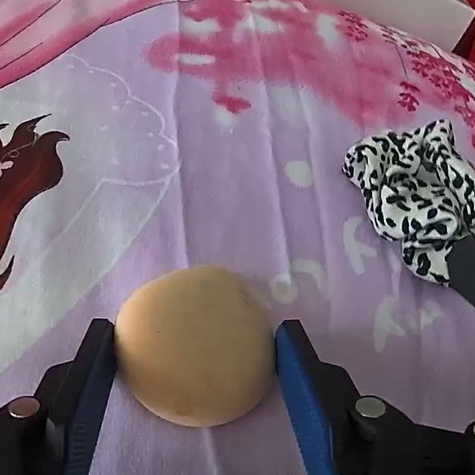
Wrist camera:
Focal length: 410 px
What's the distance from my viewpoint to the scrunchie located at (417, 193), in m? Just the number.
0.146

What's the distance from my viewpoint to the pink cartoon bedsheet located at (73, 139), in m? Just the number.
0.161

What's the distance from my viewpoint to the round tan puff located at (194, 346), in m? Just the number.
0.109

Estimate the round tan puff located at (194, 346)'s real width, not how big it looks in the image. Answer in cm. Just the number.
4.6

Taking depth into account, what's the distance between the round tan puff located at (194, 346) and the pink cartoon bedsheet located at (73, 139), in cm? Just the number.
9.9

